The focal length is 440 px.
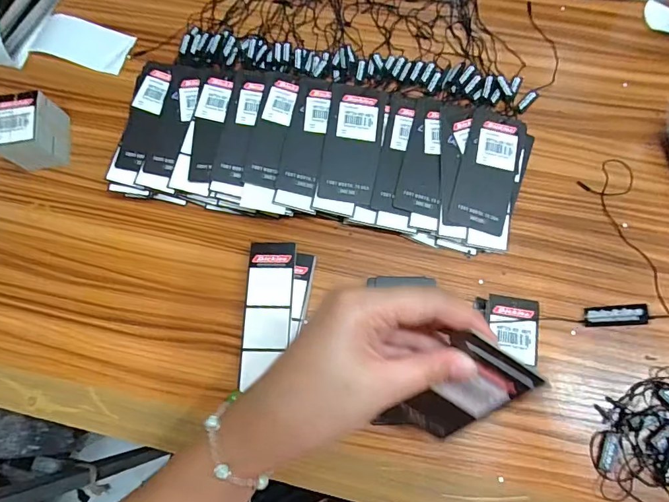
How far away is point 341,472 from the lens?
1.052 feet

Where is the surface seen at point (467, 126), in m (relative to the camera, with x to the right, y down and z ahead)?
(0.117, -0.110, 0.381)

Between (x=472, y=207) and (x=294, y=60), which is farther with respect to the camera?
(x=294, y=60)

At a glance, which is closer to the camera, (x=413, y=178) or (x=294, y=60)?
(x=413, y=178)

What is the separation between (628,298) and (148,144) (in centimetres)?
42.5

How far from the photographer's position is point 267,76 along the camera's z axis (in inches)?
15.62

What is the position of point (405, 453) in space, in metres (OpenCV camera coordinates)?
(0.053, 0.150, 0.324)

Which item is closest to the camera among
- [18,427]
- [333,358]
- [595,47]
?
[333,358]

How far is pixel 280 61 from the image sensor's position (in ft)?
1.409

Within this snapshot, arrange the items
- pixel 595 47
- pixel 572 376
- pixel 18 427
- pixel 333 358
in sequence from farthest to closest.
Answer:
1. pixel 18 427
2. pixel 595 47
3. pixel 572 376
4. pixel 333 358

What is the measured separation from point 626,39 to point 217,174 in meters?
0.422

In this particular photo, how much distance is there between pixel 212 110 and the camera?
15.37 inches

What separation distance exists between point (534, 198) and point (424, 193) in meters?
0.099

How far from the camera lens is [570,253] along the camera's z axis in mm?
364

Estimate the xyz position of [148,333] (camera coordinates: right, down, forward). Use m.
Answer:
(-0.152, 0.068, 0.361)

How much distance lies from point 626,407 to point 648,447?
0.030 m

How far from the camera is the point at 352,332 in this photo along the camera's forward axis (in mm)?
204

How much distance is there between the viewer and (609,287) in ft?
1.162

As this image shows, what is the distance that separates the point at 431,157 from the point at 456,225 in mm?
64

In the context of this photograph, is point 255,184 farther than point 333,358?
Yes

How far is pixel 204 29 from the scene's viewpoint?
1.480ft

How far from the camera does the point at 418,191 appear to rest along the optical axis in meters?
0.371

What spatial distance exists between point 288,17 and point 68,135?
0.809 feet
